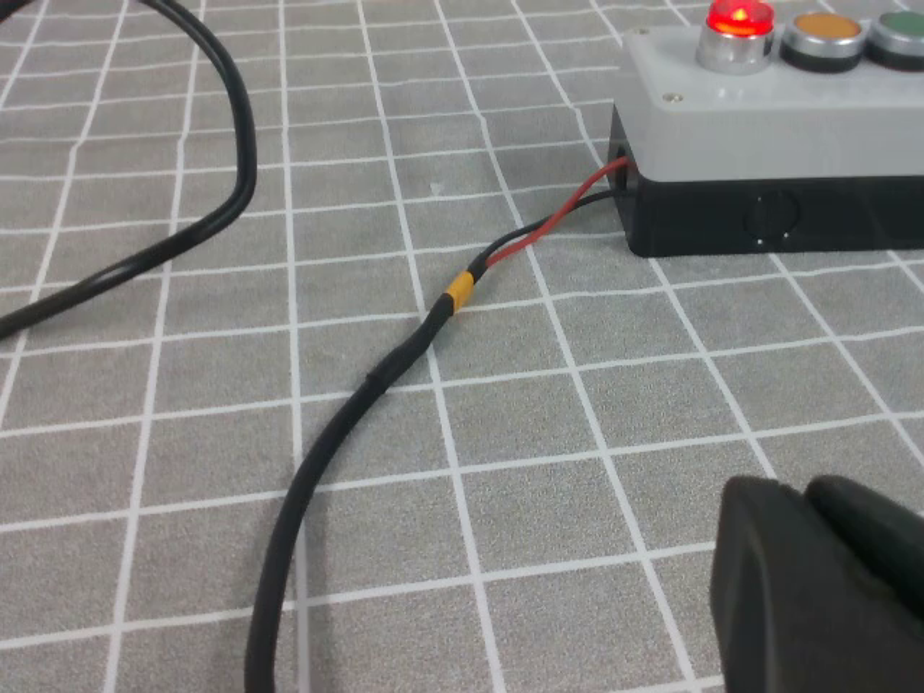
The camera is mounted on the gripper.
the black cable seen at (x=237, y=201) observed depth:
0.335 meters.
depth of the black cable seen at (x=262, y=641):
0.224 meters.
